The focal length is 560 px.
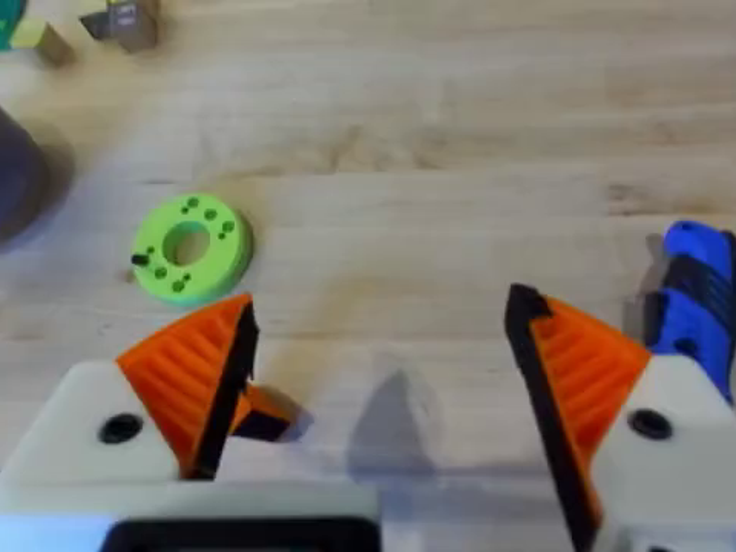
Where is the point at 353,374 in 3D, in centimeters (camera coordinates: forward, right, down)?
(39.9, -1.0, 7.0)

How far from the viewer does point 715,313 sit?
1.127ft

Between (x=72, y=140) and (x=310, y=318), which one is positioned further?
(x=72, y=140)

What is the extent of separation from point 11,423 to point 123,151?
9.42 inches

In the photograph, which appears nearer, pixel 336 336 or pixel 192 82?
pixel 336 336

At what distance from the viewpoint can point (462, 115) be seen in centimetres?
45.6

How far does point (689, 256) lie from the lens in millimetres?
363

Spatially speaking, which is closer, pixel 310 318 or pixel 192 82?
pixel 310 318

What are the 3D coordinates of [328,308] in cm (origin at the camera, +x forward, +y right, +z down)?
(41.8, -2.9, 2.4)

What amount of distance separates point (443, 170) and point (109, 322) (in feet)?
0.947

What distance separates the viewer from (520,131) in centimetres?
44.4

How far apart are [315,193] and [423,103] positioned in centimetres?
11.9

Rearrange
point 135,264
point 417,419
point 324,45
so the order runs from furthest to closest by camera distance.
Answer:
point 324,45
point 135,264
point 417,419

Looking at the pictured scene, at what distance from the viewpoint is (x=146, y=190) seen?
0.477 metres

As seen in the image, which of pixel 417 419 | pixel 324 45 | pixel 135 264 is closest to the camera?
pixel 417 419

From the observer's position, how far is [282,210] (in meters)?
0.451

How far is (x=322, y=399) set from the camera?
397 millimetres

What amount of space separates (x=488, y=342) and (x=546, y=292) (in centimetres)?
5.6

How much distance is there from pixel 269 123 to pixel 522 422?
31.5 cm

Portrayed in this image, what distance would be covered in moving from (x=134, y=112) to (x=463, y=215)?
0.314 meters

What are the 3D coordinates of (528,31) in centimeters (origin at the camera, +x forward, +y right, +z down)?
(47.5, 13.7, -20.9)

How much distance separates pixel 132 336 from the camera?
434 millimetres

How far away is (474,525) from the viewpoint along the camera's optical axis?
0.357m
